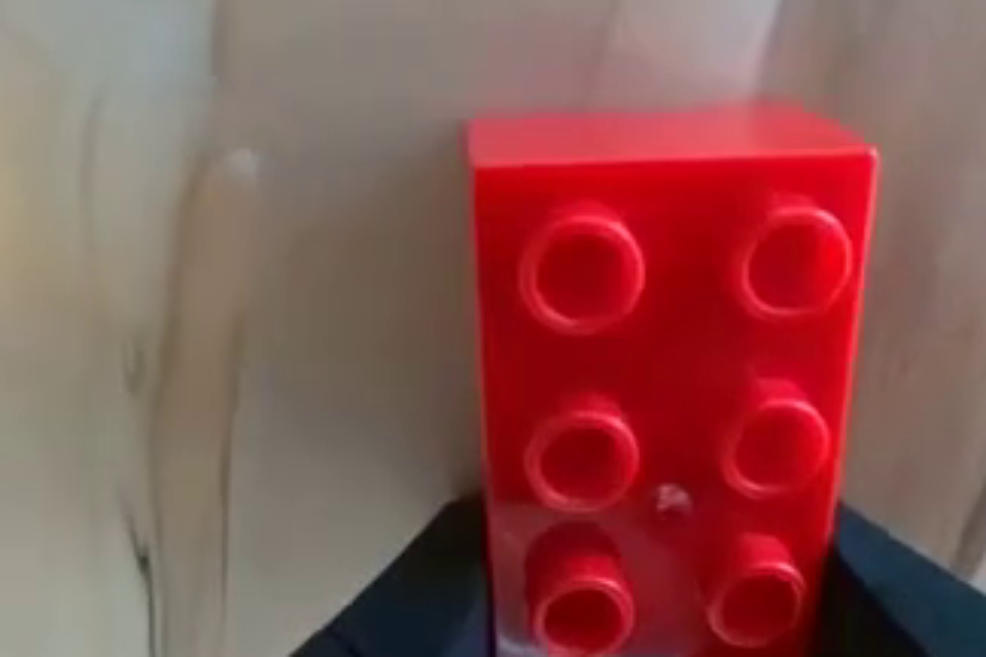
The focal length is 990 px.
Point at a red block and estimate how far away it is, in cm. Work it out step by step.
Pixel: (667, 223)
Endpoints: (485, 453), (841, 438)
Size in the image = √((841 − 485)² + (453 − 438)²) = 356 px
Physical size ≈ 3.0 cm
Distance from the camera = focal length × physical size / size in the image = 990 × 3.0 / 356 = 8.3 cm
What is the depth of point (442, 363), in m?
0.10
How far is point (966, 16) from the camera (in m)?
0.09
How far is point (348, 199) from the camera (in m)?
0.09
